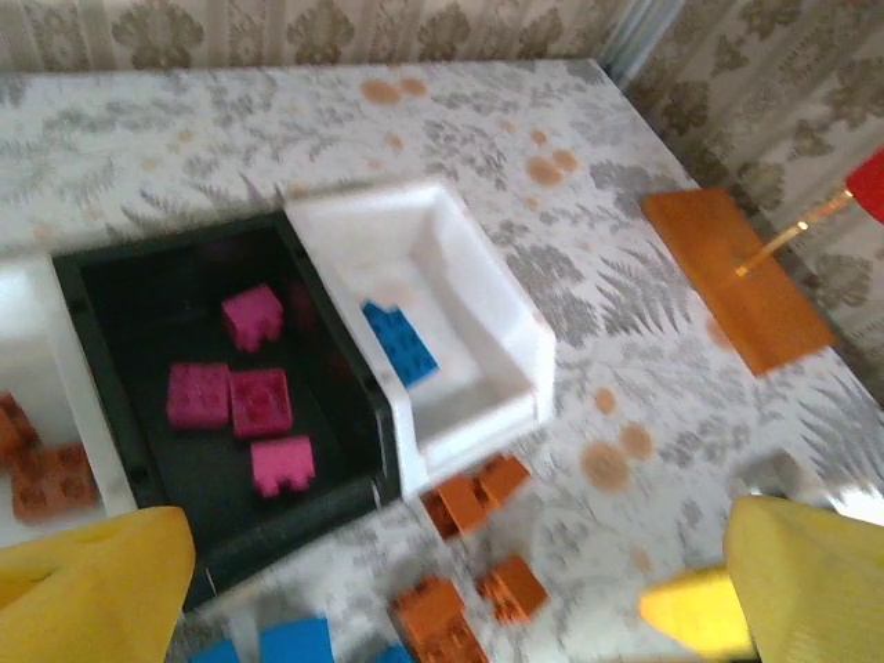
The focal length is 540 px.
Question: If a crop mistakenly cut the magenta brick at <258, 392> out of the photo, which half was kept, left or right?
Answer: Right.

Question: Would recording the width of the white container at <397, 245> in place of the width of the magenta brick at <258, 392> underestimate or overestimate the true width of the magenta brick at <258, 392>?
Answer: Overestimate.

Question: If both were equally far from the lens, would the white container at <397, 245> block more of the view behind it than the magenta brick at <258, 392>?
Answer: Yes.

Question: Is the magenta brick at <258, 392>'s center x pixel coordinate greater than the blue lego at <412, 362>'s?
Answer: No.

